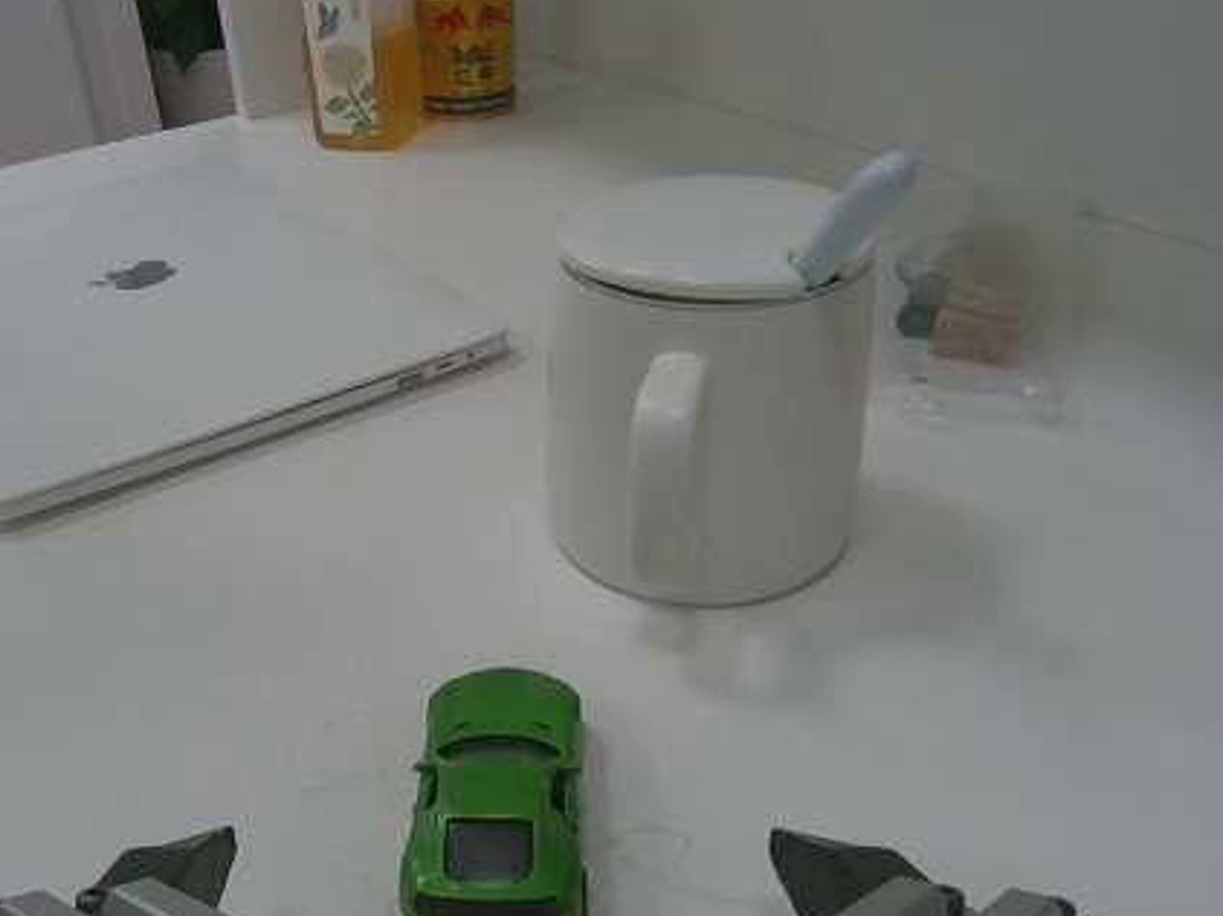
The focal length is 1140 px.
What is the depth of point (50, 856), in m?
0.26
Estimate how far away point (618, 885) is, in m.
0.24
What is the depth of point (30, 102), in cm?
197.9
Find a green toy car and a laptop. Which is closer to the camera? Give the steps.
Green toy car: pixel (494, 879), depth ≈ 22.0 cm
Laptop: pixel (120, 334), depth ≈ 45.2 cm
Compare the depths: 22.0 < 45.2
Closer: green toy car
